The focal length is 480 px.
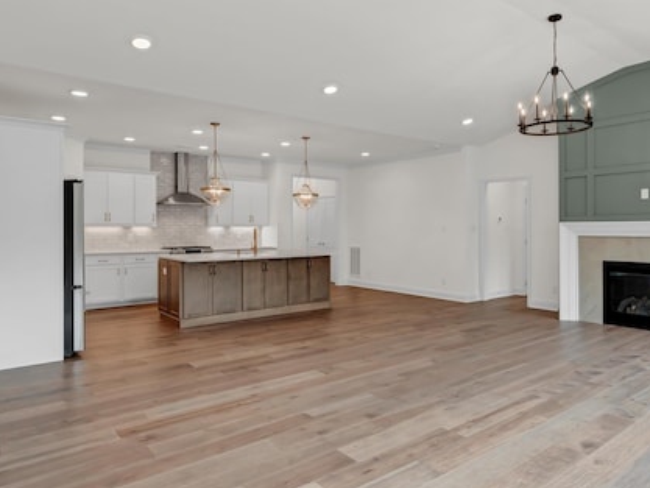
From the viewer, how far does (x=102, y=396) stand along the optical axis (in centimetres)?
378

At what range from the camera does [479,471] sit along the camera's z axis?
98.4 inches

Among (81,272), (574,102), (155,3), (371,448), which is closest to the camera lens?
(371,448)

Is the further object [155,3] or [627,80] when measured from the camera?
[627,80]

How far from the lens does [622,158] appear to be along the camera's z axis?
584 cm

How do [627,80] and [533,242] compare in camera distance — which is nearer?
[627,80]

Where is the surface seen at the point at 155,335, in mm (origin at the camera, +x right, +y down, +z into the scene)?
(-2008, 1090, 5837)

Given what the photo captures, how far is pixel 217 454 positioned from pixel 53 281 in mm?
2945

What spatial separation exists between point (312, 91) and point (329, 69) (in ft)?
1.58

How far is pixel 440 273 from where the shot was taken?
875 centimetres

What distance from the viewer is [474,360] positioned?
454 cm

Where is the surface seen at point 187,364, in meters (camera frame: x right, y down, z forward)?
(-1.29, 1.13, 4.64)

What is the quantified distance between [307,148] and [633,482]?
717cm

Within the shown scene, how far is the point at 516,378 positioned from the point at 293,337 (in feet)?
8.51

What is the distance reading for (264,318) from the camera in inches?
271

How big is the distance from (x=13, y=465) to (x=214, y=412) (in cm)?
115

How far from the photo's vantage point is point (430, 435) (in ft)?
9.62

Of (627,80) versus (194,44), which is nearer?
(194,44)

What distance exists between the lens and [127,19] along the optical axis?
12.6 ft

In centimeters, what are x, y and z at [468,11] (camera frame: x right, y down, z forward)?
(133, -215, 430)

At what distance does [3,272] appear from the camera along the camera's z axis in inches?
178

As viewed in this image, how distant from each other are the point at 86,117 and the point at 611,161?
22.3ft

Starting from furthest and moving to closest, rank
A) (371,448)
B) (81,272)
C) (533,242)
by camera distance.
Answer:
1. (533,242)
2. (81,272)
3. (371,448)
